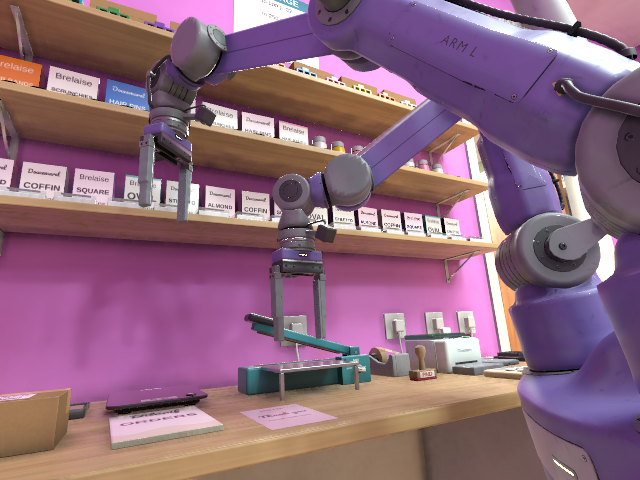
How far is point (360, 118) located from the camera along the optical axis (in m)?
1.273

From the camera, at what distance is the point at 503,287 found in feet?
8.358

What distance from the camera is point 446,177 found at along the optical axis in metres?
1.242

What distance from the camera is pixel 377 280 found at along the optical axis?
4.101 feet

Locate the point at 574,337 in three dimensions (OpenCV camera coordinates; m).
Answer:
(0.336, 0.129, 0.485)

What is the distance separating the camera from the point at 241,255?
3.439 ft

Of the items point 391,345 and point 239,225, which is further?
point 391,345

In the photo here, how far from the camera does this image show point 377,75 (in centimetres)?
150.5

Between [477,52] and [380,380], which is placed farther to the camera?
[380,380]

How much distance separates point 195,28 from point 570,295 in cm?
67.6

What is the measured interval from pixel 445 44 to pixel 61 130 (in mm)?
882

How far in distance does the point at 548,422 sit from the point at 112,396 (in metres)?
0.758

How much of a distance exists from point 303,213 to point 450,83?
1.146ft

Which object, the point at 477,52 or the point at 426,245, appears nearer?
the point at 477,52

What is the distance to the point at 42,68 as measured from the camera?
0.863 metres

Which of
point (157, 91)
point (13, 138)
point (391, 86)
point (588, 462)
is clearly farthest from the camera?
point (391, 86)

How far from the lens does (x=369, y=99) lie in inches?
46.11

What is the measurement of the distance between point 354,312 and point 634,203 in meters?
0.992

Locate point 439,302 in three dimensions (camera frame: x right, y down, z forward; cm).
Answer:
(44.1, 23.1, 135.7)

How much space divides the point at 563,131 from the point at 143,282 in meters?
0.912

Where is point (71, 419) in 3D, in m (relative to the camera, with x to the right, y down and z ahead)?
(-0.416, 0.300, 0.615)

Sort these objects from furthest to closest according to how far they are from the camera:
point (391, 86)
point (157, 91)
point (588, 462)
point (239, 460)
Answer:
1. point (391, 86)
2. point (157, 91)
3. point (239, 460)
4. point (588, 462)

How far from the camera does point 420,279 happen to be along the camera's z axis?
4.402 feet
